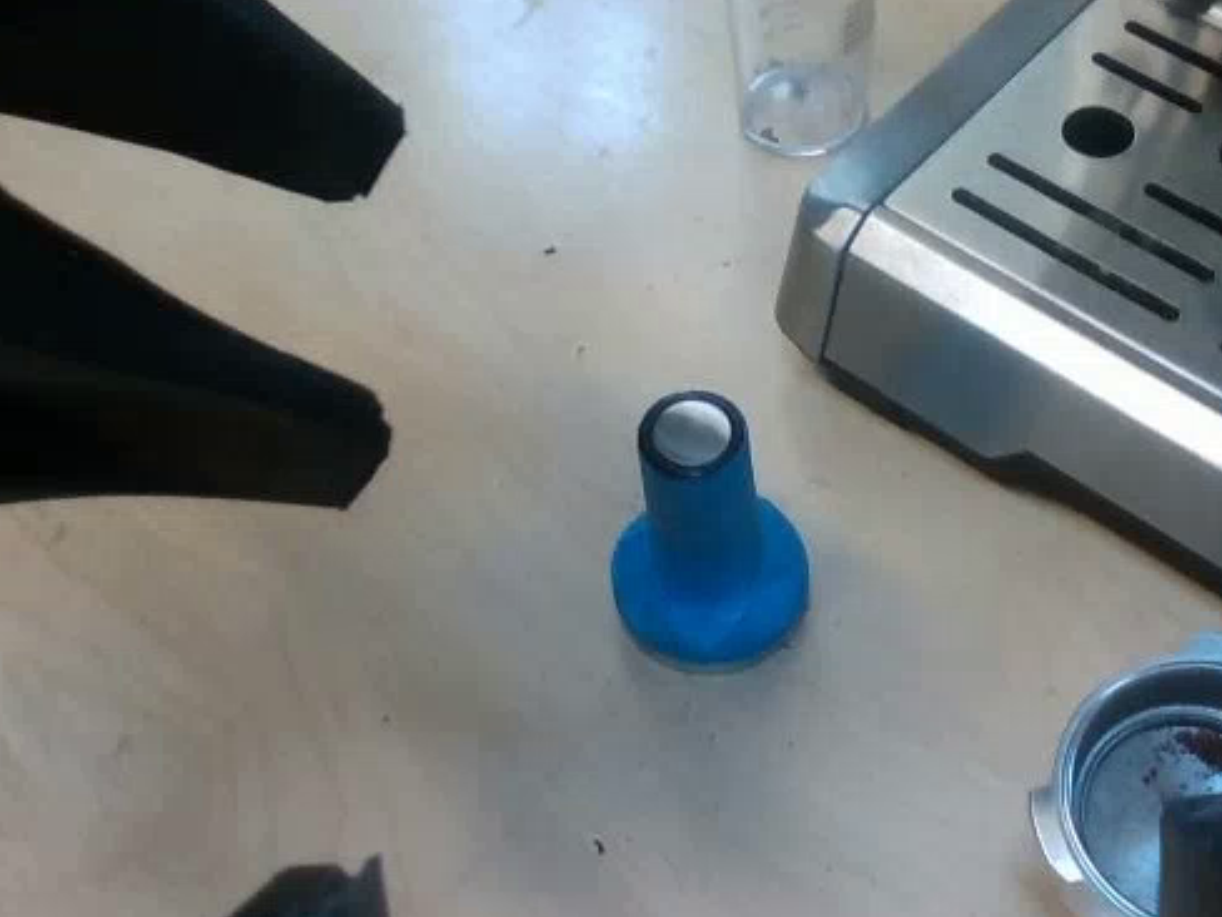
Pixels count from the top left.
Any idea how wide the blue tamper at (707, 559) is in millimetres? Just the number.
44

Find the distance between the metal holder at (1208, 772) and the camera. Answer in millimetres. Just the number.
319

Tell me the distance from the viewpoint to the espresso machine at (1220, 296). Answer in millimetres. Just the number.
369

